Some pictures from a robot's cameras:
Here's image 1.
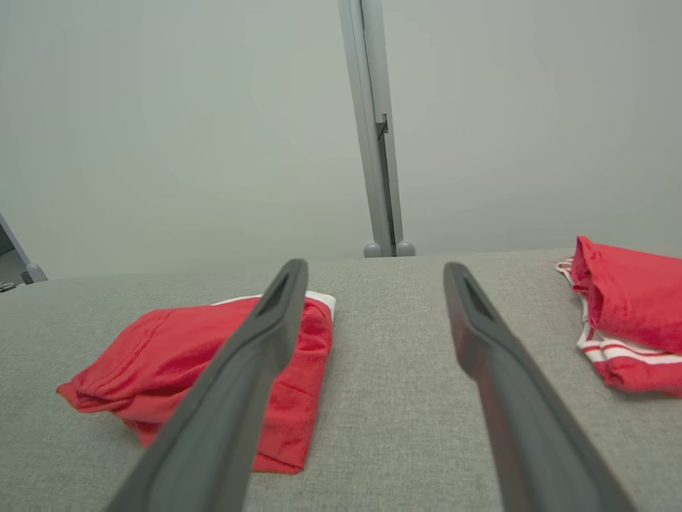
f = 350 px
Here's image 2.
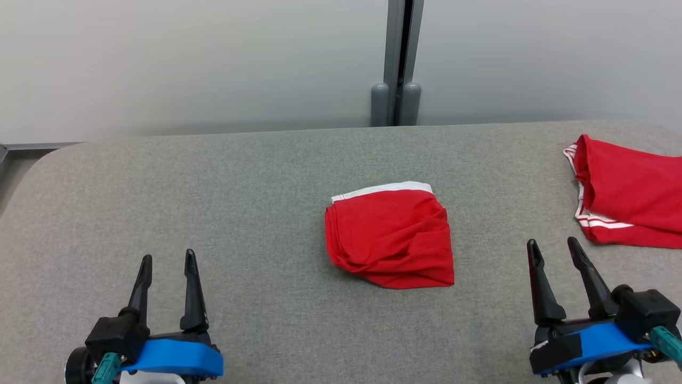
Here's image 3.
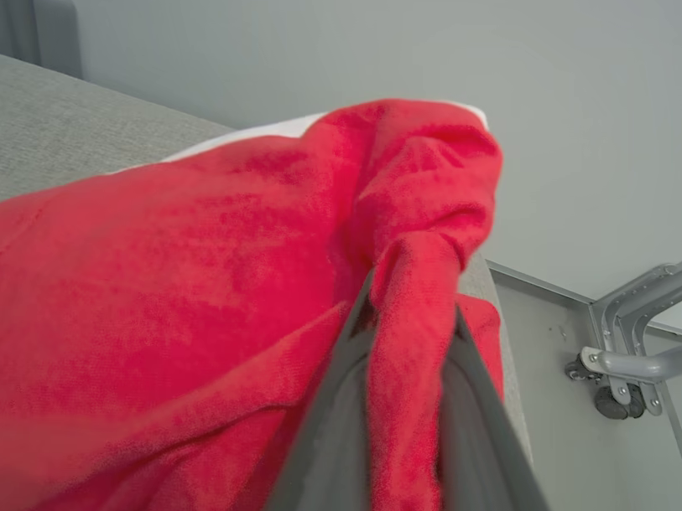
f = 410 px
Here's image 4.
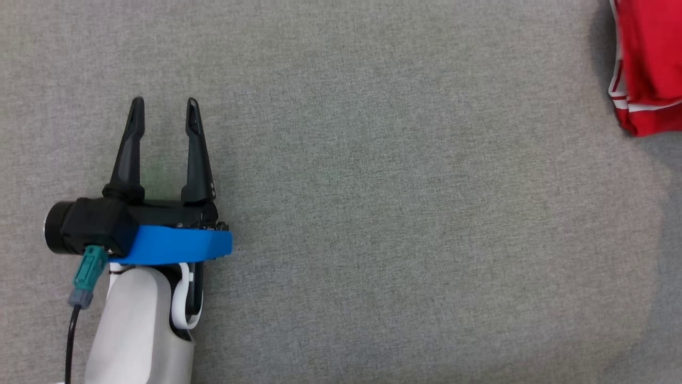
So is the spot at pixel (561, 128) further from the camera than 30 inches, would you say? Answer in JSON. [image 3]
{"value": false}
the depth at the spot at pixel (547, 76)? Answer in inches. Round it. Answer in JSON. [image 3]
{"value_in": 19}
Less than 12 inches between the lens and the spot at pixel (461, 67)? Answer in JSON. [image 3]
{"value": false}
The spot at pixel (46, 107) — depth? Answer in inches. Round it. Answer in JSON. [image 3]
{"value_in": 9}
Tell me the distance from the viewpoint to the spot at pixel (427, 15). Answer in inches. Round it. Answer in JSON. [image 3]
{"value_in": 17}
